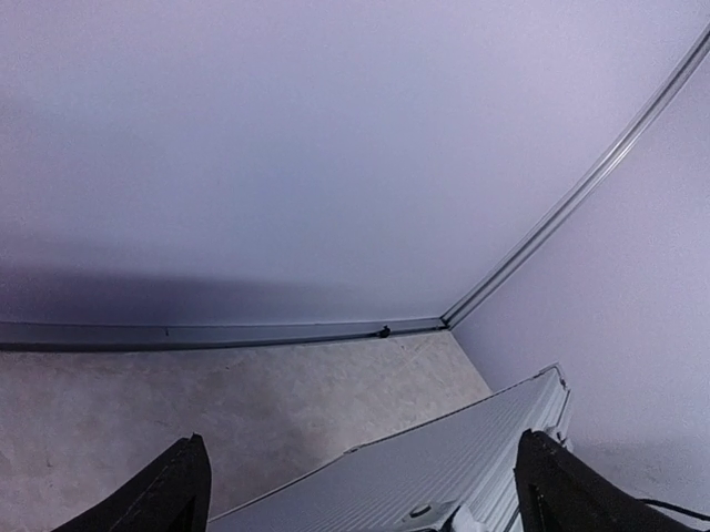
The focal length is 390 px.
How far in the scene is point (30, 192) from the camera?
0.188 m

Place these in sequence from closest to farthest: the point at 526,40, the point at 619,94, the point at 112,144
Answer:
1. the point at 112,144
2. the point at 526,40
3. the point at 619,94

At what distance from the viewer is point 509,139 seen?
17.23 inches

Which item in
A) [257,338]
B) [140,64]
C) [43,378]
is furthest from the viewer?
[257,338]

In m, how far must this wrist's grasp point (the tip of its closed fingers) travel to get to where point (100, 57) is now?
0.226

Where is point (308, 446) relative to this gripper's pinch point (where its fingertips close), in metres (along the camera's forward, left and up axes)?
(0.269, 0.048, -0.129)

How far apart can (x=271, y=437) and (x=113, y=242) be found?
8.84 inches

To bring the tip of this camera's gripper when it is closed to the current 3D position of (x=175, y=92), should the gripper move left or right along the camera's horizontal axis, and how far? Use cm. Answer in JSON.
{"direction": "left", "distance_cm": 11.0}

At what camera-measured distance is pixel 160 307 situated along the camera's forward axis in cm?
34.1

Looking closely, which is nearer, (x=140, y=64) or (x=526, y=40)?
(x=140, y=64)

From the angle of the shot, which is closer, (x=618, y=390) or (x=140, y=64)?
(x=140, y=64)

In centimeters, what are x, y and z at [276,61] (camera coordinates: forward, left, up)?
(22.5, 5.1, 13.2)

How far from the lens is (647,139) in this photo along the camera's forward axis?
611 mm

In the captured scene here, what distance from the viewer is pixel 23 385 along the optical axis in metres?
0.213

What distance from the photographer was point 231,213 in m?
0.306

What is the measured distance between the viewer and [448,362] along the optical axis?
67.9cm

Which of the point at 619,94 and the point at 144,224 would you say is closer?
the point at 144,224

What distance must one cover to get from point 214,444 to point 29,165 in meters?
0.260

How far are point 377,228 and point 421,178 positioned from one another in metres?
0.075

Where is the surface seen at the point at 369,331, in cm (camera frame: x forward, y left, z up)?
(61.4, -2.2, -10.3)

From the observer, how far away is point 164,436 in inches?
10.77

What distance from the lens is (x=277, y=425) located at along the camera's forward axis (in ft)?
1.181

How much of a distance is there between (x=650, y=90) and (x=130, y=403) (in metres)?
0.924

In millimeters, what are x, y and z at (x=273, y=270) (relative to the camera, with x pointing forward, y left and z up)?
(396, 85, -5)

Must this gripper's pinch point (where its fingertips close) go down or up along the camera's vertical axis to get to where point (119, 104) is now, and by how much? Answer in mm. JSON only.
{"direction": "up", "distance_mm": 146}

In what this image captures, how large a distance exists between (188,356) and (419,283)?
15.44 inches
